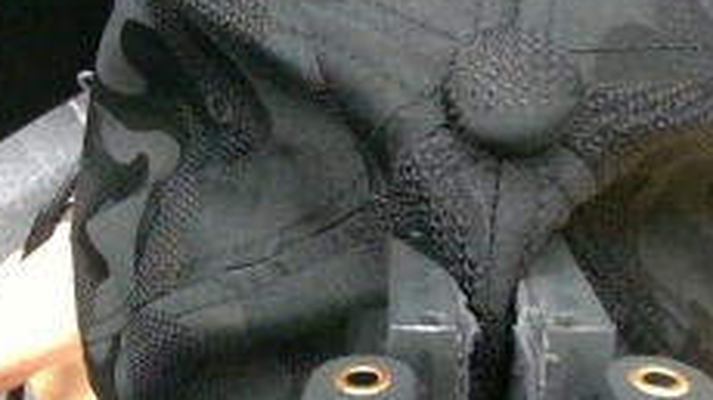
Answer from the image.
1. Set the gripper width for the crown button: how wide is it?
It measures about 0.02 metres.
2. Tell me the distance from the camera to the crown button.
Looks like 0.10 metres.
